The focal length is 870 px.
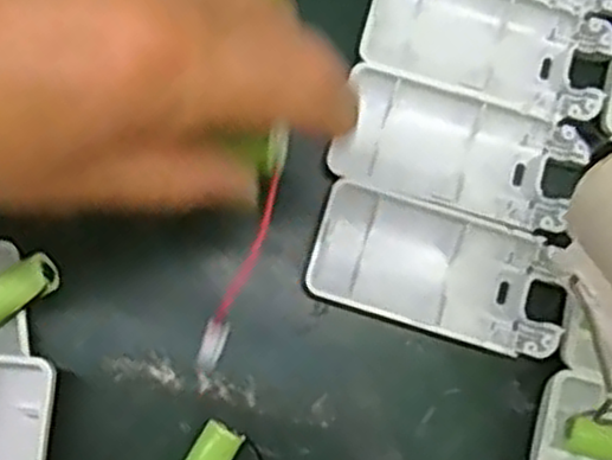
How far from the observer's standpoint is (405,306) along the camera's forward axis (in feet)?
1.100

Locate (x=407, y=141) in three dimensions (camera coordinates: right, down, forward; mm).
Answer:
(39, -34, 339)

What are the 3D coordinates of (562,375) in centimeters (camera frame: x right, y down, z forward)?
(9.3, 5.3, 32.5)

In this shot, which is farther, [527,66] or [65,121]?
[527,66]

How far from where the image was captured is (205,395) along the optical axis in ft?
1.076

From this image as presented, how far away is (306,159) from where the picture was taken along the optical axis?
0.327 meters

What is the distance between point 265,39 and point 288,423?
0.574 ft

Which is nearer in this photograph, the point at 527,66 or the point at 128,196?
the point at 128,196

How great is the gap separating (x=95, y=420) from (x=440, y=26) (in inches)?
7.98

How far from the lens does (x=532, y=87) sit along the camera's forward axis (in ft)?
1.151

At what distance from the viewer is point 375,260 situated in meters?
0.335

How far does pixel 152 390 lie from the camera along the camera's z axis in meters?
0.327

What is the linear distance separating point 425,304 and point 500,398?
0.146 feet

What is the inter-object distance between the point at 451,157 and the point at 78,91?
0.191 m

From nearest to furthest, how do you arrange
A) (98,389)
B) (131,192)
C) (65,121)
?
(65,121), (131,192), (98,389)

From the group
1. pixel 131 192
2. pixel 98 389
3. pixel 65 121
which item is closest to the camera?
pixel 65 121

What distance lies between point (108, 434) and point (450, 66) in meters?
0.195

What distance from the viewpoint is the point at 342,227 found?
1.085 feet

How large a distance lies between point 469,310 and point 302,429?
0.254 ft

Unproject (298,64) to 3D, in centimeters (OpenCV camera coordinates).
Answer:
(-0.2, -3.9, 20.2)

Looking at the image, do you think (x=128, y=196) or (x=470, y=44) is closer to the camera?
(x=128, y=196)

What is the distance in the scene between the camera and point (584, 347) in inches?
12.74

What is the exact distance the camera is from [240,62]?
0.192 metres
